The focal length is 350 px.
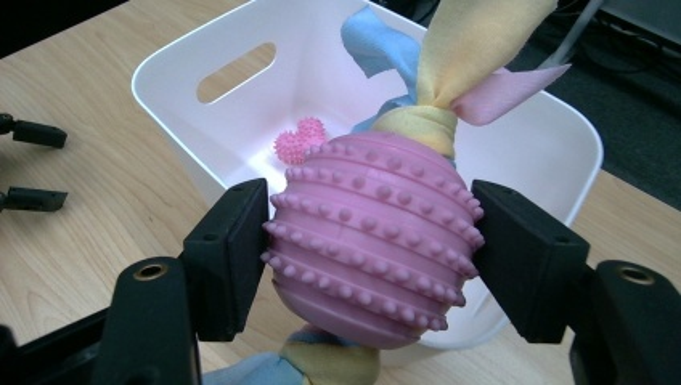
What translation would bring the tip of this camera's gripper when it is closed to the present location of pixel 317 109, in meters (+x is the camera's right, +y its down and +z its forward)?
(-0.033, -0.095, 0.264)

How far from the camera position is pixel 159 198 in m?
0.342

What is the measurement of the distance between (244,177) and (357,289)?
0.974ft

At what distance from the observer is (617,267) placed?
0.066 m

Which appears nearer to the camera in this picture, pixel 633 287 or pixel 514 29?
pixel 633 287

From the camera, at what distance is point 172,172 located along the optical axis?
0.357 m

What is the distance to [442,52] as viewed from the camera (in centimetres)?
8.9

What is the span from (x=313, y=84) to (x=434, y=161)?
297 millimetres

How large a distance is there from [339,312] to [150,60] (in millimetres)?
225

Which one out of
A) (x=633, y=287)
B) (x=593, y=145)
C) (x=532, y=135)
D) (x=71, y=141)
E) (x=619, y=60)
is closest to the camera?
(x=633, y=287)

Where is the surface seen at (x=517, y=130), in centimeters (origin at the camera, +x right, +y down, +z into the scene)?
(12.6, -4.4, 24.6)

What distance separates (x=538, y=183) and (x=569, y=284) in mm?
199

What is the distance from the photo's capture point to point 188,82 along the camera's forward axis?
0.260 m

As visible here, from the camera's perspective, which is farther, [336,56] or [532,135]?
[336,56]

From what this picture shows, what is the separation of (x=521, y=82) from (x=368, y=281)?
0.065 m

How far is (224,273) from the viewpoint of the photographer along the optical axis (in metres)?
0.071

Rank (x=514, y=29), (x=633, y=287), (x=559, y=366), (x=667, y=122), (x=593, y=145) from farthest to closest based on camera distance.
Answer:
(x=667, y=122), (x=559, y=366), (x=593, y=145), (x=514, y=29), (x=633, y=287)

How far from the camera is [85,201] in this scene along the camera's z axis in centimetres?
33.8

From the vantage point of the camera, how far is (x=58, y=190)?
343 mm

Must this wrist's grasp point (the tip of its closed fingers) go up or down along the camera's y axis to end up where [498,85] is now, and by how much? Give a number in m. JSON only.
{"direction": "up", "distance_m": 0.034}

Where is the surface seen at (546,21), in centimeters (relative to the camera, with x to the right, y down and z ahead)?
(94.7, -78.2, 158.5)

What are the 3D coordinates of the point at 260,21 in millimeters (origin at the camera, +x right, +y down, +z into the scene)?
(-63, -136, 277)

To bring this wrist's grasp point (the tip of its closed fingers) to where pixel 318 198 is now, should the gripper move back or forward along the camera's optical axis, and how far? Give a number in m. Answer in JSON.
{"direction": "back", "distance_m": 0.034}

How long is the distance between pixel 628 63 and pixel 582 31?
0.385 meters

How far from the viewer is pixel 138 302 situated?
0.191ft

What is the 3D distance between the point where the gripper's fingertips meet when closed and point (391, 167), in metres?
0.038

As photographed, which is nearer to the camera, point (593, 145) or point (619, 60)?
point (593, 145)
